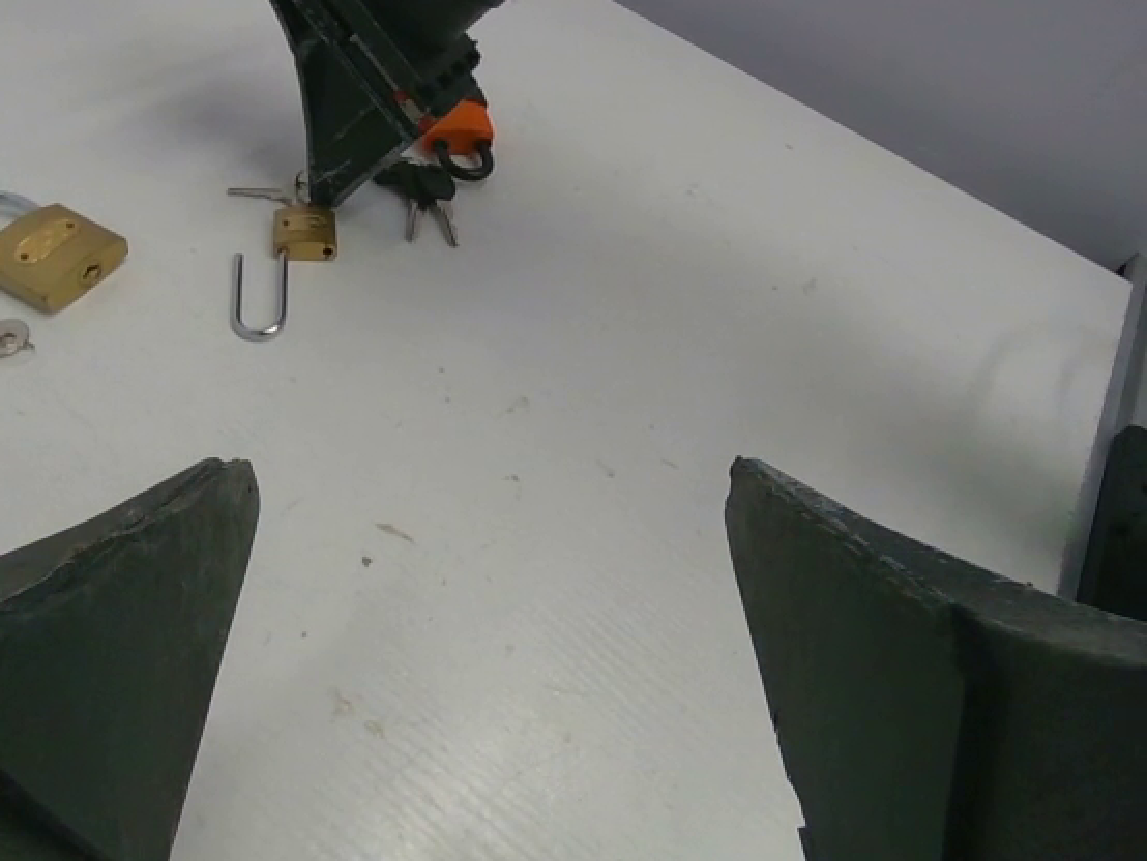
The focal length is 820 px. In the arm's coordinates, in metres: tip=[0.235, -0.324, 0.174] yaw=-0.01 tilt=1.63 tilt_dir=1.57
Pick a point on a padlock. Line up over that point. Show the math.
Padlock: at (50, 257)
Where the gripper would land: (386, 755)
Offset right in the picture ≈ -0.164 m
Offset up in the picture ≈ 0.181 m
Picture right, in the arm's axes = (cos(yaw), sin(yaw)) = (cos(-0.01), sin(-0.01)) = (1.000, -0.010)
Picture up, in the arm's axes = (-sin(yaw), cos(yaw)) = (0.010, 1.000)
Move = offset right × picture right + offset up × picture up = -0.164 × (1.000, -0.010) + 0.181 × (0.010, 1.000) = (-0.162, 0.183) m
New position = tip + move = (0.235, -0.324) + (-0.162, 0.183) = (0.073, -0.141) m
Length of the move = √((-0.162)² + 0.183²) = 0.244 m
Lined up to begin with (within 0.02 m)? 0.244 ≥ 0.02, so no
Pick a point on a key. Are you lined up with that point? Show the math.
Key: at (3, 340)
Where the gripper would land: (386, 755)
Offset right in the picture ≈ -0.172 m
Offset up in the picture ≈ 0.145 m
Picture right, in the arm's axes = (cos(yaw), sin(yaw)) = (cos(-0.01), sin(-0.01)) = (1.000, -0.010)
Picture up, in the arm's axes = (-sin(yaw), cos(yaw)) = (0.010, 1.000)
Move = offset right × picture right + offset up × picture up = -0.172 × (1.000, -0.010) + 0.145 × (0.010, 1.000) = (-0.171, 0.147) m
New position = tip + move = (0.235, -0.324) + (-0.171, 0.147) = (0.064, -0.177) m
Length of the move = √((-0.171)² + 0.147²) = 0.225 m
Lined up (within 0.02 m)? 0.225 ≥ 0.02, so no
